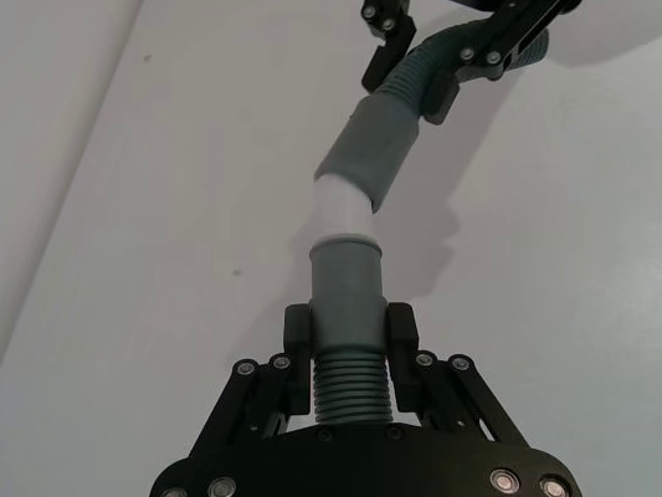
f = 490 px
distance camera to the spot at pixel (610, 234): 28.3cm
nearer item, the spot at pixel (595, 132) vs the spot at pixel (378, 93): the spot at pixel (378, 93)
the collar at (370, 153) distance to camera: 17.0cm
the collar at (370, 153) distance from the spot at pixel (595, 132): 22.5cm
nearer to lens (the spot at pixel (99, 95) / the spot at pixel (32, 226)): the spot at pixel (32, 226)
real distance the spot at pixel (158, 461) to the spot at pixel (378, 93): 19.8cm
the spot at pixel (626, 411) depth value: 22.5cm
